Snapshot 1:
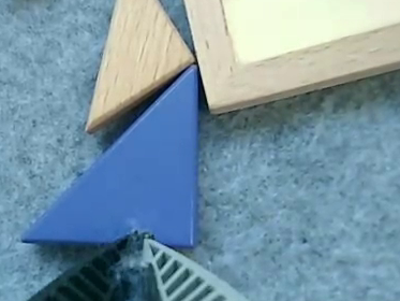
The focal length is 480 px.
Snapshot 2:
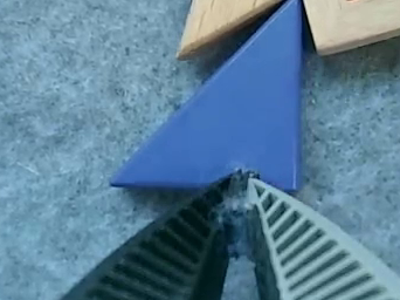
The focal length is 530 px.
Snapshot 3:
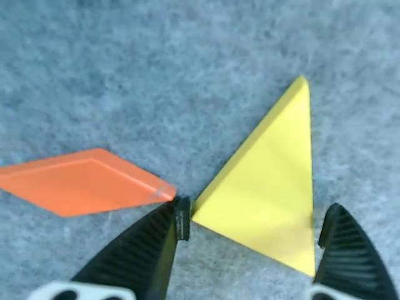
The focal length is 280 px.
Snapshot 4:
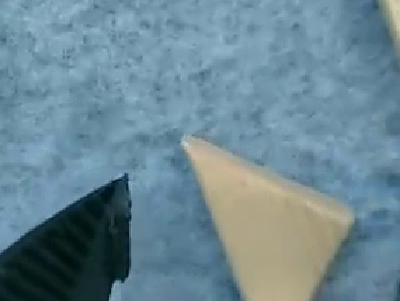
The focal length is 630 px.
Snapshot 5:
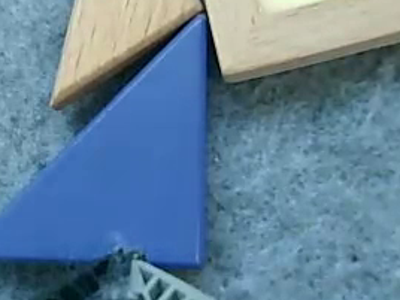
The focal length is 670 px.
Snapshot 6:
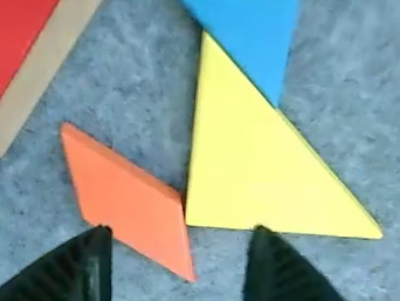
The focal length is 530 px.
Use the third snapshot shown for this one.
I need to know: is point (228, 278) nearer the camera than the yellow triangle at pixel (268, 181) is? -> No
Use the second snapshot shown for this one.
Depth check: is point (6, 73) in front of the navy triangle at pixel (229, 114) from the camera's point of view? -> No
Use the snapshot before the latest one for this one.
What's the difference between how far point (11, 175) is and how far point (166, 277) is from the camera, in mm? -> by 21 millimeters
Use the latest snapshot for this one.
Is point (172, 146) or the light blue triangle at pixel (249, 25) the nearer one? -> The light blue triangle at pixel (249, 25) is closer.
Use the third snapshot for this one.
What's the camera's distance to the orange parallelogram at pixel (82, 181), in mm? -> Roughly 106 millimeters.
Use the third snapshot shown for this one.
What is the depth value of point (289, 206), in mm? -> Close to 105 millimeters.
